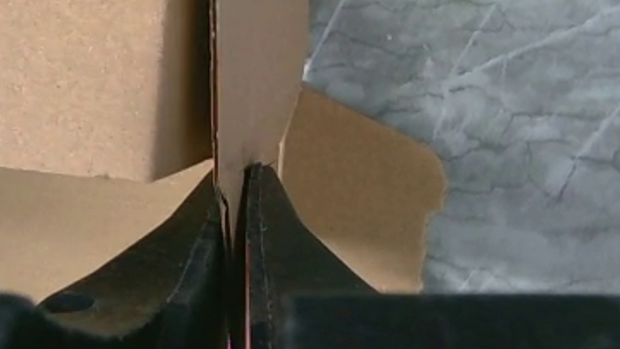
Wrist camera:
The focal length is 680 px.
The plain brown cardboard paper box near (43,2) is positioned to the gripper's left.
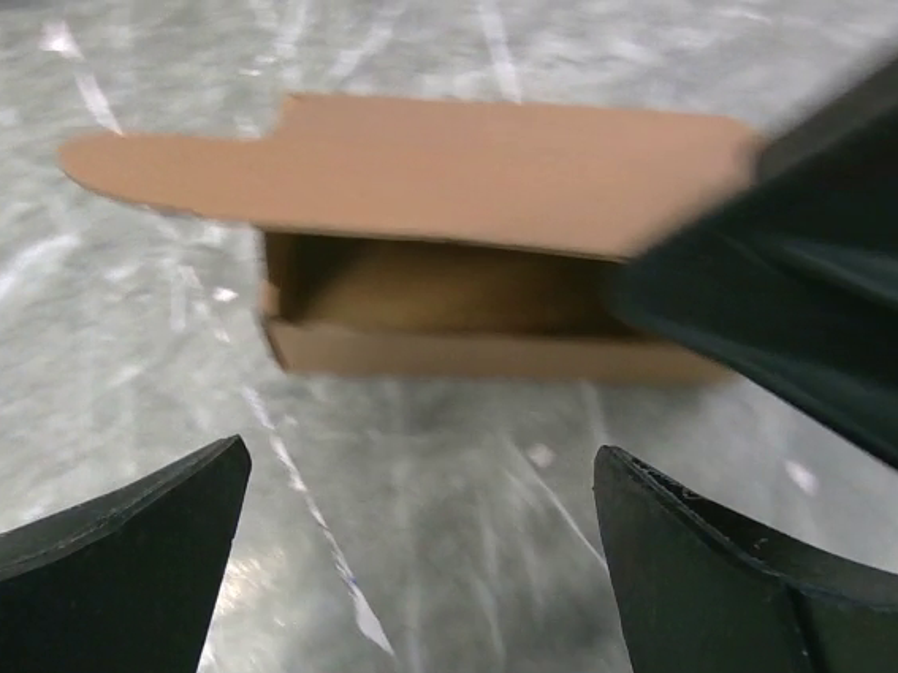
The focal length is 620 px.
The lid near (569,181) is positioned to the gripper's right.
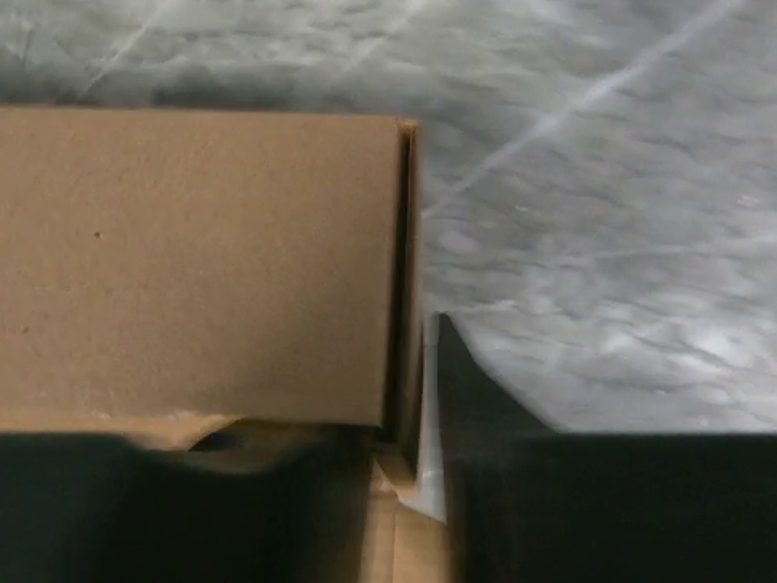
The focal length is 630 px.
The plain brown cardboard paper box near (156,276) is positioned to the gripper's left.
